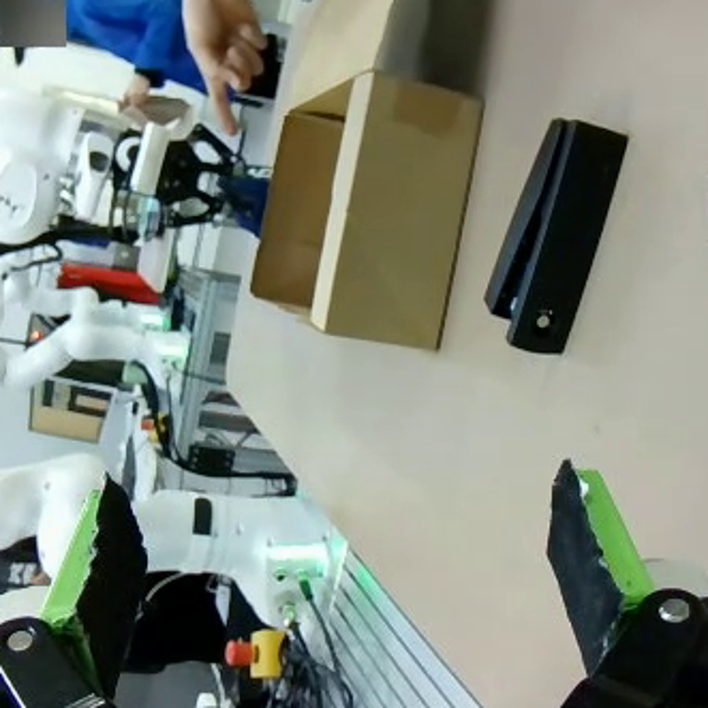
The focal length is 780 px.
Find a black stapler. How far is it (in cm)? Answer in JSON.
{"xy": [546, 257], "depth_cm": 39.0}
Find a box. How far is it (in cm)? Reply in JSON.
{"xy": [356, 257], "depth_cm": 51.6}
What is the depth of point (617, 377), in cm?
35.5
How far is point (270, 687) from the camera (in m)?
1.069
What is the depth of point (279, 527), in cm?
101.5
